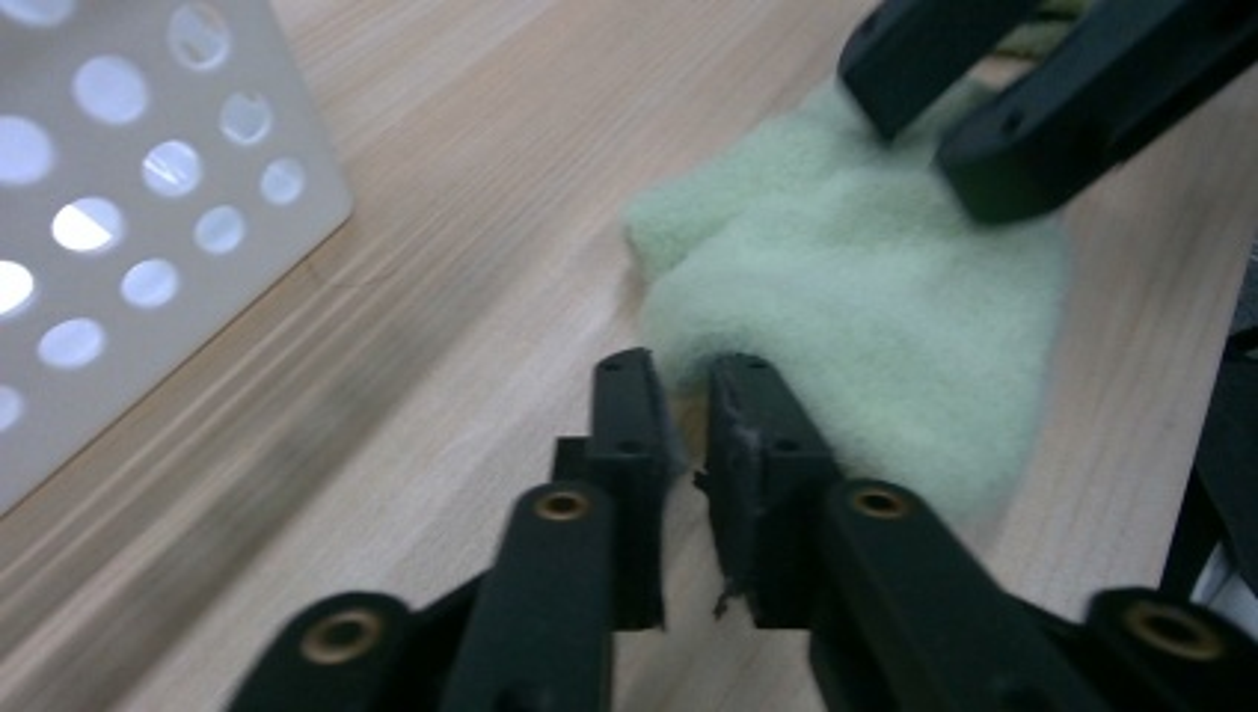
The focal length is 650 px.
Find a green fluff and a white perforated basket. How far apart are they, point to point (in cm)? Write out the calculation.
Green fluff: pixel (820, 262), depth ≈ 10.2 cm
White perforated basket: pixel (173, 185), depth ≈ 10.6 cm
Difference across the image ≈ 10.7 cm
Depth difference = 10.6 − 10.2 = 0.4 cm
Total distance = √(difference across the image² + depth difference²) = √(10.7² + 0.4²) = 10.7 cm
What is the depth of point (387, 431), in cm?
12.3
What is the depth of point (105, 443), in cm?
12.1
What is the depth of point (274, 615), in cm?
10.6
